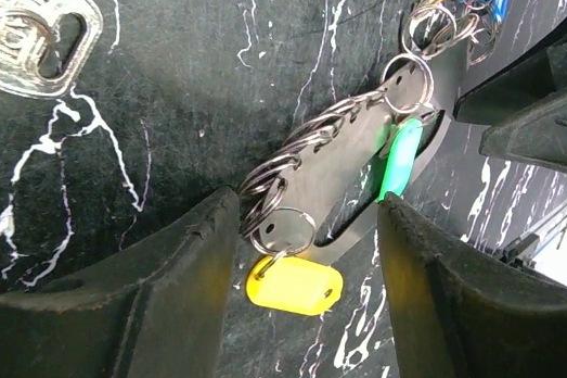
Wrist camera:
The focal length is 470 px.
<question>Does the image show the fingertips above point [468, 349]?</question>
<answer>Yes.</answer>
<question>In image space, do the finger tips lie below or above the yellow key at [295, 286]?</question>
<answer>Above.</answer>
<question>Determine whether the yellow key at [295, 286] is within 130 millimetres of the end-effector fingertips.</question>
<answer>Yes.</answer>
